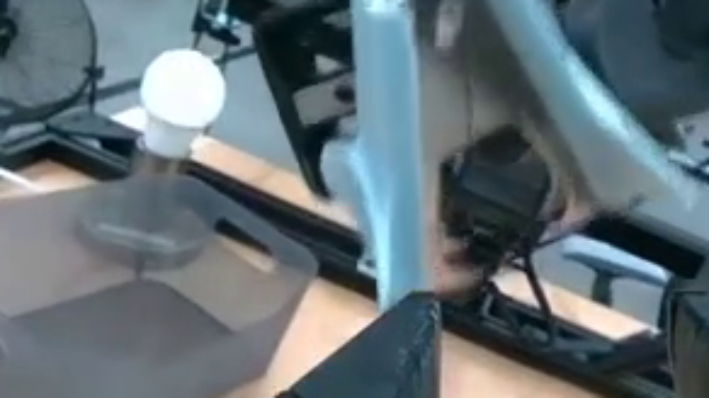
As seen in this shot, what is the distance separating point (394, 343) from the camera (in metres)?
0.088

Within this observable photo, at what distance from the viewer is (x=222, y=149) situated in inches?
33.19

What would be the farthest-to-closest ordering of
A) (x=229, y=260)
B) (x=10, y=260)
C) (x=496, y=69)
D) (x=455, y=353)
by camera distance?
(x=455, y=353), (x=229, y=260), (x=10, y=260), (x=496, y=69)

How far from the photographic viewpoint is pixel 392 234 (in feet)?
0.357

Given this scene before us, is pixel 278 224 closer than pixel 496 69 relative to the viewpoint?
No

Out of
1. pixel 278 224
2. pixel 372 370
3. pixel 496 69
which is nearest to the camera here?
pixel 372 370

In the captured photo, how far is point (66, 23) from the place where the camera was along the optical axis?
2.433 m

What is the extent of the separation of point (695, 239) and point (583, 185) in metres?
0.857

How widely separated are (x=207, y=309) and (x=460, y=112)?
48.9 centimetres

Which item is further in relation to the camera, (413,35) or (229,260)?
(229,260)

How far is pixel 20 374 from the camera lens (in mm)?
386

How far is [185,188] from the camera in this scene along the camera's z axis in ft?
1.914

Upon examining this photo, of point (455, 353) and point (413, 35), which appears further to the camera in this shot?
point (455, 353)

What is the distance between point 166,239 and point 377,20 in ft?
1.698

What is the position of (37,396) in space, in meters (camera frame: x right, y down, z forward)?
(-0.142, 0.090, 0.387)

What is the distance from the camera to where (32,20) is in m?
2.428

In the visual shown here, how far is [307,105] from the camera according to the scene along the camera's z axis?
22.6cm

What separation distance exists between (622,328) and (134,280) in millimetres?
442

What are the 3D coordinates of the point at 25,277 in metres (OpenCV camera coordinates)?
(-0.191, 0.046, 0.502)

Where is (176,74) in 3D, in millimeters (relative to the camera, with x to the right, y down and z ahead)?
(-123, -89, 579)

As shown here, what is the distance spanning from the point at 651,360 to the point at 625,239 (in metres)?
0.330

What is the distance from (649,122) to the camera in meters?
0.156

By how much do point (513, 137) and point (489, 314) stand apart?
1.853ft
